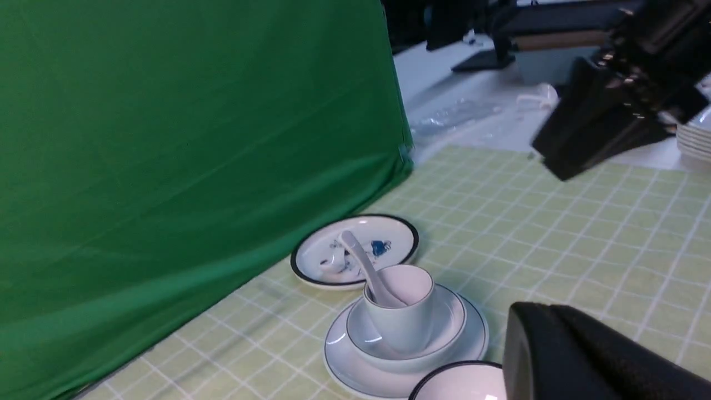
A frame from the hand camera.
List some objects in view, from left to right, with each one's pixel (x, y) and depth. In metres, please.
white spoon: [336, 264]; 0.714 m
white plate with black rim: [359, 378]; 0.519 m
white plate with black rim: [387, 240]; 0.757 m
white cup: [407, 329]; 0.499 m
white bowl: [449, 316]; 0.541 m
clear plastic bag: [465, 113]; 1.210 m

